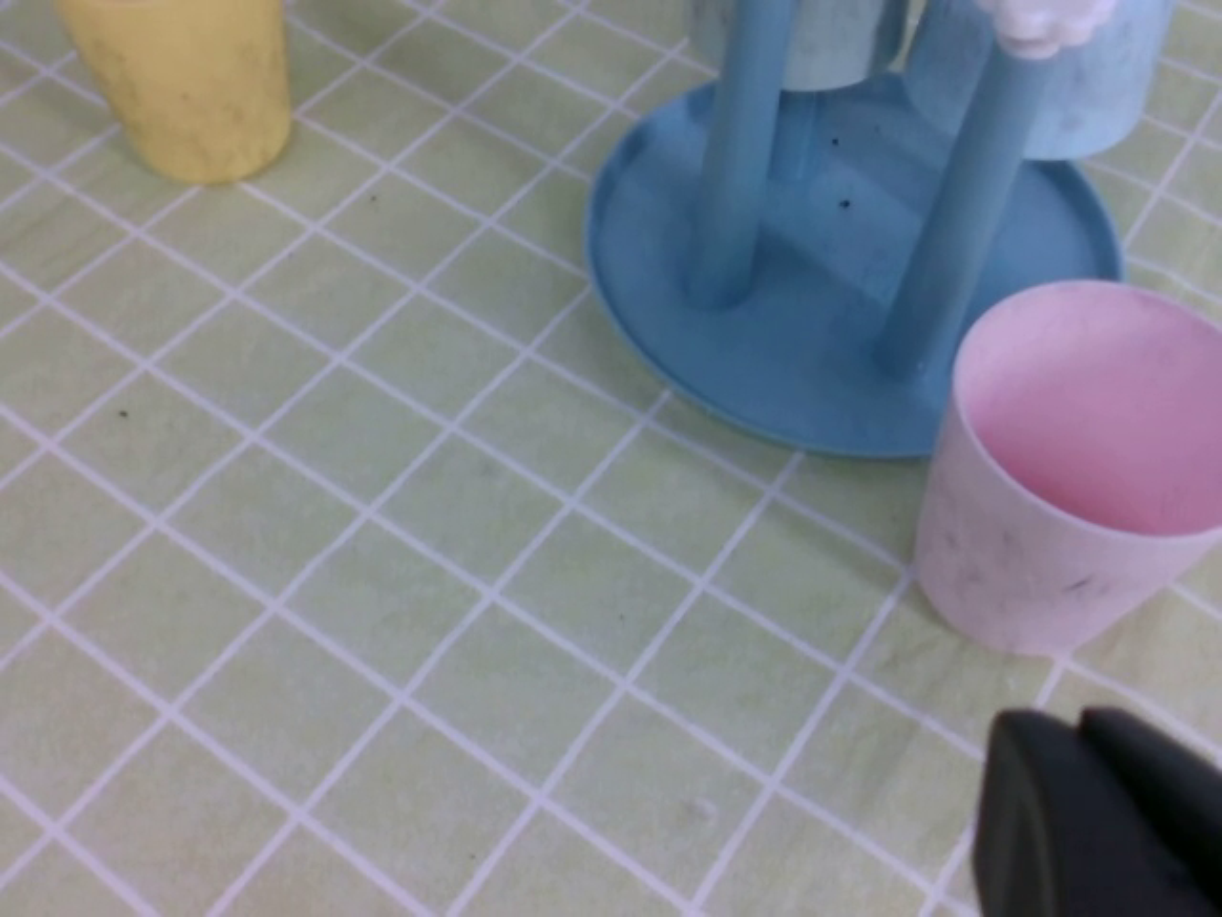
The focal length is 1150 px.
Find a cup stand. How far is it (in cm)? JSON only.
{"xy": [799, 253], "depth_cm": 41.7}
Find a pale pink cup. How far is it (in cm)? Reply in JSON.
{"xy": [1075, 491], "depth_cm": 34.4}
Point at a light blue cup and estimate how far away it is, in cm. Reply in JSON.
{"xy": [1100, 81], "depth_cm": 34.1}
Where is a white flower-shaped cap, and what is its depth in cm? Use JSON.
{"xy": [1033, 27], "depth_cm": 27.1}
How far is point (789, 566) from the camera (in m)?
0.349
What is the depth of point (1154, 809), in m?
0.095
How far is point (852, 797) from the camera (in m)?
0.311
